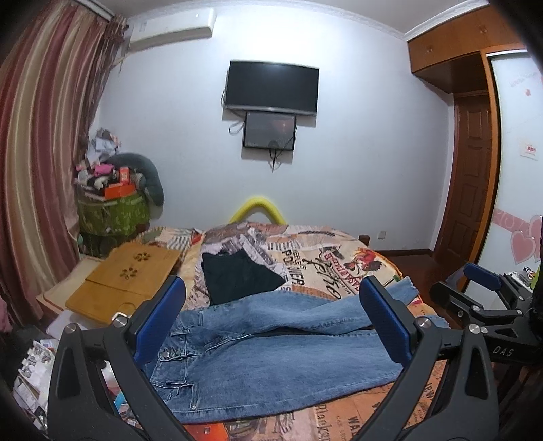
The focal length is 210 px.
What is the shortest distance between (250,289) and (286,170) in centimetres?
124.3

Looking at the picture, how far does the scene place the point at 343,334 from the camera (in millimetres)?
405

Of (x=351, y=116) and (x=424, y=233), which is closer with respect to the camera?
(x=351, y=116)

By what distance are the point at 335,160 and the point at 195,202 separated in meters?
1.241

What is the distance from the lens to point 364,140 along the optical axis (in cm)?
163.2

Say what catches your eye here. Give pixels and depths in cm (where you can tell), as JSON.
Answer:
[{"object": "folded black garment", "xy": [238, 278], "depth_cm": 67.5}, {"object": "wooden door", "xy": [472, 176]}, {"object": "cluttered green bin", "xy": [112, 214], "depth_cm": 120.0}, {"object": "wooden lap desk", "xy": [126, 282], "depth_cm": 59.2}, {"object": "printed bedspread", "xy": [326, 258]}]

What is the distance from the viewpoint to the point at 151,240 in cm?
98.2

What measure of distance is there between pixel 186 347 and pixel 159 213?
5.243 ft

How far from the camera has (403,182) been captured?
1.780 m

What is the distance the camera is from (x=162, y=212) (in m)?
1.693

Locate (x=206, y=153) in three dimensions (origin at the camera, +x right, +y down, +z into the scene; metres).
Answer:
(-0.530, -0.533, 1.578)

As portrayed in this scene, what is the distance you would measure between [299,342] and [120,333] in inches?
15.09

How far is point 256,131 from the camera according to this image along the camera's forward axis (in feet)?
4.873

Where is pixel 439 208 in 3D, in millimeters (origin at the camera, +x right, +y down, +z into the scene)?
(2009, -125, 1912)

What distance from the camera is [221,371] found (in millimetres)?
278

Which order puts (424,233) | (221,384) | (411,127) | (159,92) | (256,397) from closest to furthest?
1. (256,397)
2. (221,384)
3. (159,92)
4. (411,127)
5. (424,233)

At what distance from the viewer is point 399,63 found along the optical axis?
1381 millimetres

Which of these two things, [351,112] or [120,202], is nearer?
[120,202]
